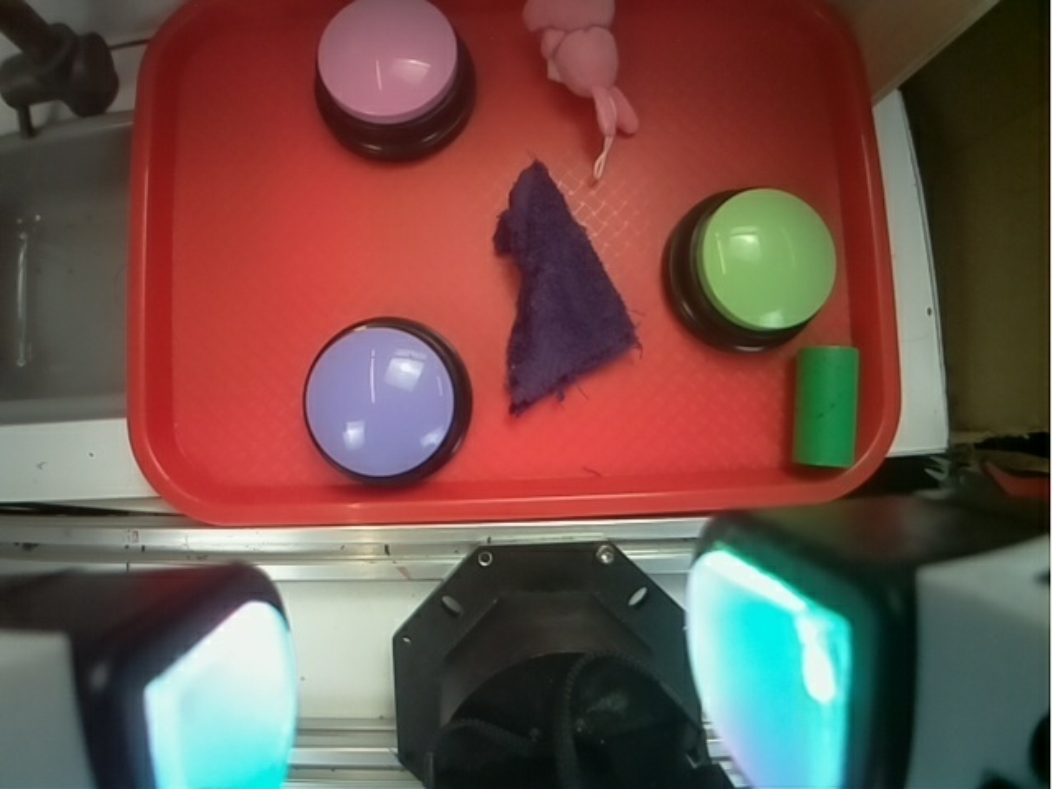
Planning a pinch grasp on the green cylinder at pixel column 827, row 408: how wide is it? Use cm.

3.1 cm

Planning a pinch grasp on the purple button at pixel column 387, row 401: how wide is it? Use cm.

8.1 cm

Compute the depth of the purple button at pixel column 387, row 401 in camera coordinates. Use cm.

25.7 cm

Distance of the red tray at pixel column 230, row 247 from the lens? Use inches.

11.4 in

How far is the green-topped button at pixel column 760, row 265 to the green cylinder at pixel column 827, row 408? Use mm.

82 mm

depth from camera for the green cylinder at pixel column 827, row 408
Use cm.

27.4 cm

